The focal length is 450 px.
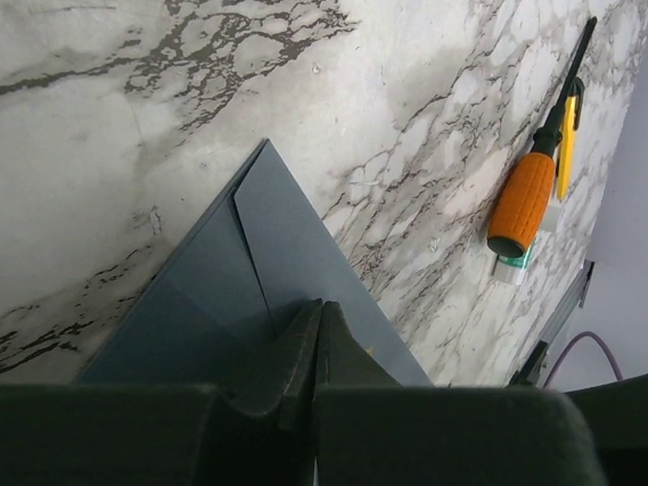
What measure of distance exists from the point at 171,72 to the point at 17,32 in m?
0.026

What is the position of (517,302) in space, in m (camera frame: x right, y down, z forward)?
(0.177, 0.054, 0.398)

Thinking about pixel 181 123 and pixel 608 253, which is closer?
pixel 181 123

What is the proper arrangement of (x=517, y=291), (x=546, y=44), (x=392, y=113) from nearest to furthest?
1. (x=392, y=113)
2. (x=546, y=44)
3. (x=517, y=291)

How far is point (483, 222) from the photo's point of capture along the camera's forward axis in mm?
262

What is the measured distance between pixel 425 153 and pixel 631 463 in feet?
0.408

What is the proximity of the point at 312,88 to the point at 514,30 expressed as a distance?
0.145m

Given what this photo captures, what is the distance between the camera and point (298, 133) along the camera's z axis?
0.124 metres

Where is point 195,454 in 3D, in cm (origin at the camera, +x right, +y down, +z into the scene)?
(-1.0, 1.6, 3.4)

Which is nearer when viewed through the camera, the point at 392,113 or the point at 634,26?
the point at 392,113

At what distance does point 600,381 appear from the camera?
772 millimetres

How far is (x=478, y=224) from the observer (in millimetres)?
256

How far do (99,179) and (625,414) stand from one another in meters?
0.134

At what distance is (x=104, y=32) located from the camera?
80 mm

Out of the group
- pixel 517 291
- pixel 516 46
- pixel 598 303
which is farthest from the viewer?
pixel 598 303

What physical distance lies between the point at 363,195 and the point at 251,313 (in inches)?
2.30

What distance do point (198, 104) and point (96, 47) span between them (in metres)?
0.023

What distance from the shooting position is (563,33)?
0.885 feet

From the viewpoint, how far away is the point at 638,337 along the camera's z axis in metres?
0.695

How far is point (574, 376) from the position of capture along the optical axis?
31.68 inches

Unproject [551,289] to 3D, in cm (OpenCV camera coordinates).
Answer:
(27.3, 5.6, 52.2)

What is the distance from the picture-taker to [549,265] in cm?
46.3

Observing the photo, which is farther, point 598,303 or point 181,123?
point 598,303
